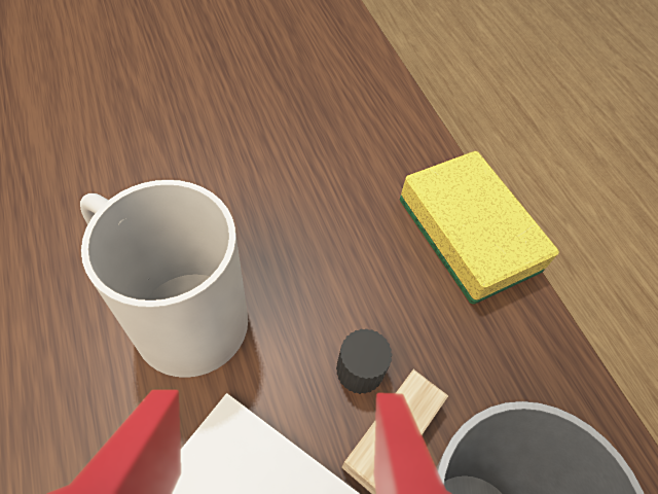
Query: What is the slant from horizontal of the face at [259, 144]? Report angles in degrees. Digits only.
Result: 0
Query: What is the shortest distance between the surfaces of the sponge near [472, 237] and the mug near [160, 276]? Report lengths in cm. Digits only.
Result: 14
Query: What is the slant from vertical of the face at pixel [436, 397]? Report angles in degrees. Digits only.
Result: 89
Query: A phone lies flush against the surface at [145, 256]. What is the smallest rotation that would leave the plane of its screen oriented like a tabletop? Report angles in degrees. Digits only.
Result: 90
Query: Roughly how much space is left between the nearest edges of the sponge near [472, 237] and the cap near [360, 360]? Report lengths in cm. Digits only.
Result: 8
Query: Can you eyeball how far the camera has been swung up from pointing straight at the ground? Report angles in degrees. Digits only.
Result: 32
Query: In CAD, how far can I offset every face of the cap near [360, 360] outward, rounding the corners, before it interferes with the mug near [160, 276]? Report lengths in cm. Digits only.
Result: 6
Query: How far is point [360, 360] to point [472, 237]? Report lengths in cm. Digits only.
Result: 12
